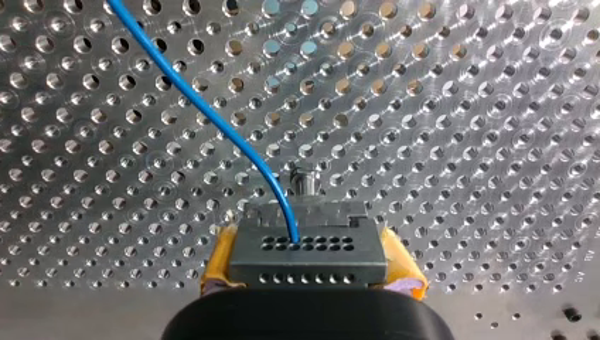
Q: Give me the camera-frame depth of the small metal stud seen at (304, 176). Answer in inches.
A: It's roughly 10.3 in from the lens.
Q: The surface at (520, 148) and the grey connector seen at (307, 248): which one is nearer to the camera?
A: I'd say the grey connector seen at (307, 248).
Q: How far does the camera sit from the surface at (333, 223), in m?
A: It's roughly 0.138 m from the lens.
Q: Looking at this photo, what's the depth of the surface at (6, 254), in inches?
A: That's 11.8 in.
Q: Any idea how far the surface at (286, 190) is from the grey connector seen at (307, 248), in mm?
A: Around 145 mm.
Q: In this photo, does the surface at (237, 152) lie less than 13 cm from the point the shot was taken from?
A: no
